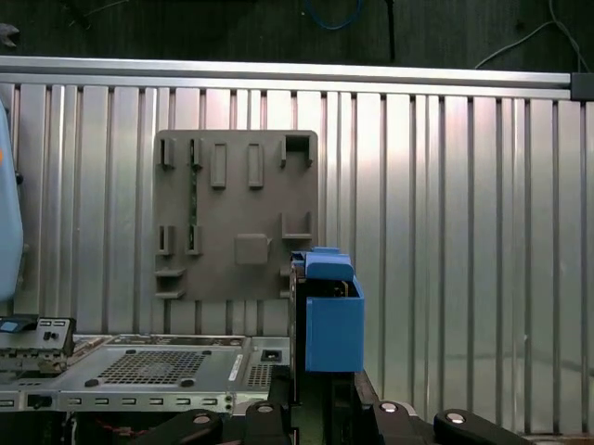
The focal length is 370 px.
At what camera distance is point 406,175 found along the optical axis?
48.7 centimetres

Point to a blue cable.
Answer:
(333, 28)

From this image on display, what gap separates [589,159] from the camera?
0.500 m

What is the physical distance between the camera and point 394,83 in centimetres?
49.1

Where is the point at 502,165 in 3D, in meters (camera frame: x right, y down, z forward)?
(0.278, -0.083, 0.493)

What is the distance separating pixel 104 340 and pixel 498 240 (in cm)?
51.5

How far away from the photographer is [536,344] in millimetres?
487

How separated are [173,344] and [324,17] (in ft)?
4.291

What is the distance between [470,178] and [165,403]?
44.5 cm

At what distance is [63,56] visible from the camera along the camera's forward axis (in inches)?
50.85

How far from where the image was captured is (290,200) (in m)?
0.470

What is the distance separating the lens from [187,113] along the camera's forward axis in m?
0.477

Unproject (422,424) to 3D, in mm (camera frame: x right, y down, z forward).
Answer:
(37, 58, 107)

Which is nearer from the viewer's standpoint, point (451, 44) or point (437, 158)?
point (437, 158)

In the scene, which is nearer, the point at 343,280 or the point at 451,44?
the point at 343,280

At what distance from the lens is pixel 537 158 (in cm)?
49.5

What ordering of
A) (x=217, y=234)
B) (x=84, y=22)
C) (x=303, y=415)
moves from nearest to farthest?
1. (x=303, y=415)
2. (x=217, y=234)
3. (x=84, y=22)

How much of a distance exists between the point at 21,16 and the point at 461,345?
1.703 meters
